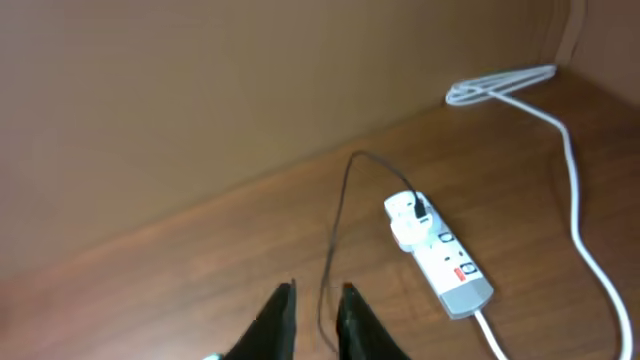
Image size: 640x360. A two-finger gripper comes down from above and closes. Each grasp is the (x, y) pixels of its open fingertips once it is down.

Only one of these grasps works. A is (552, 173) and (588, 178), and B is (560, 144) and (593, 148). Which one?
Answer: A

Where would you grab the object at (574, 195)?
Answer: [[558, 177], [581, 178]]

